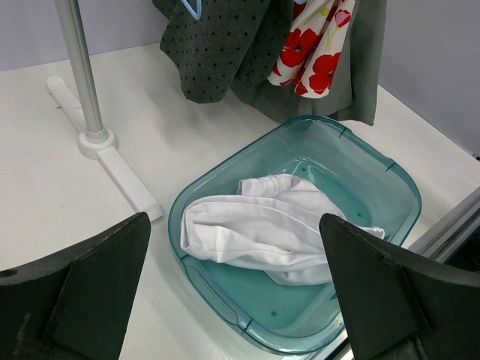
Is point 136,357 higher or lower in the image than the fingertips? Point 136,357 is lower in the image.
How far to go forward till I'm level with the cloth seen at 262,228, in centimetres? 11.0 cm from the fingertips.
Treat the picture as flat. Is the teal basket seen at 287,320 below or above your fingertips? In the picture, the teal basket seen at 287,320 is below the fingertips.
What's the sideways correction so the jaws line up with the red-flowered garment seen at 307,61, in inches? Approximately 4.0 in to the right.
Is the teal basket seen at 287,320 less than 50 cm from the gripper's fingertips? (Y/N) Y
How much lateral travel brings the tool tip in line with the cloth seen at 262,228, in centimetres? It comes to 2.8 cm to the right.
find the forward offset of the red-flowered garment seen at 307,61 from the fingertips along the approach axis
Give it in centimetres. 35.1 cm more.
